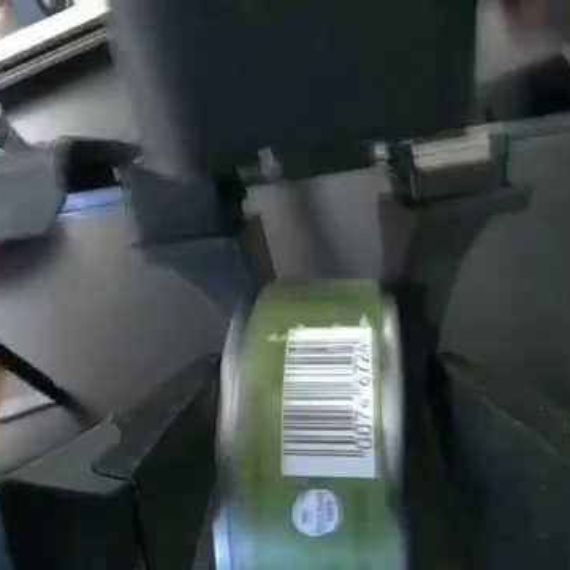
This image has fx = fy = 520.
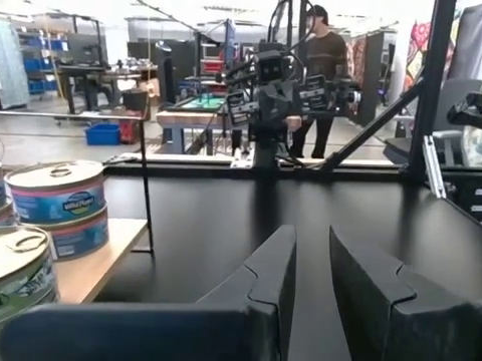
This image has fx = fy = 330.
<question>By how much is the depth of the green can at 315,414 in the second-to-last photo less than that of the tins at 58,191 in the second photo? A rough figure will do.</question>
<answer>23 centimeters</answer>
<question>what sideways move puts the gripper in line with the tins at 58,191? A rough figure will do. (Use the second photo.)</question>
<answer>24 centimeters to the left</answer>
